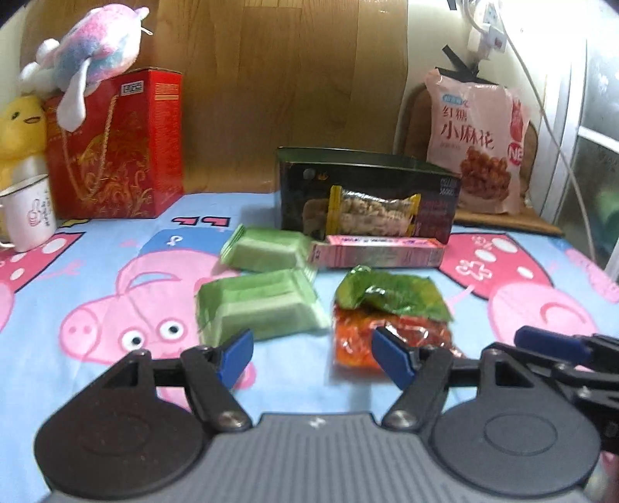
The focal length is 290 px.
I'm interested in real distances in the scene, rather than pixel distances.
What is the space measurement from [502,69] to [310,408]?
0.666 meters

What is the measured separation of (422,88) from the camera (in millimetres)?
414

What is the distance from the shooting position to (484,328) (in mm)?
198

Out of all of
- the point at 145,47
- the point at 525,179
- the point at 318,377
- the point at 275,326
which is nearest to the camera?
the point at 318,377

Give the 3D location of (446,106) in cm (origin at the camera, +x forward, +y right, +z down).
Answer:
(37.9, 20.8, -25.6)

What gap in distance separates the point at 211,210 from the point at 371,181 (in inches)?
8.33

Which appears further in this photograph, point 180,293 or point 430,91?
point 430,91

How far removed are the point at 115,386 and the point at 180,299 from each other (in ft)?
0.463

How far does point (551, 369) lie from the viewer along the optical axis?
0.090 m

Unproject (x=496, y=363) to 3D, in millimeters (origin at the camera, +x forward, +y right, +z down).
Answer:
(78, 59, 32)

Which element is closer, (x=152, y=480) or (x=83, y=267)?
(x=152, y=480)

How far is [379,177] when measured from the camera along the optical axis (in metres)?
0.265

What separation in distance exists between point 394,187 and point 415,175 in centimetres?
2.8

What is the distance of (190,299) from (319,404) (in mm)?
123

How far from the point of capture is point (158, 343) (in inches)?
6.40

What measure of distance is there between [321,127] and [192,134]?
209mm

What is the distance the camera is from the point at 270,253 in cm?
23.5

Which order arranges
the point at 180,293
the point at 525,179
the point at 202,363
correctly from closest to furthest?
the point at 202,363 < the point at 180,293 < the point at 525,179

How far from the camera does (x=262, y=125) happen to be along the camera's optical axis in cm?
41.0

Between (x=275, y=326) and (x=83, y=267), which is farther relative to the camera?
(x=83, y=267)

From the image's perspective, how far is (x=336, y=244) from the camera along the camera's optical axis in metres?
0.241

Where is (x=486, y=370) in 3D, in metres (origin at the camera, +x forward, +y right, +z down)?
(0.073, 0.051, 0.032)

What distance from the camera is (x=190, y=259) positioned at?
0.818 ft
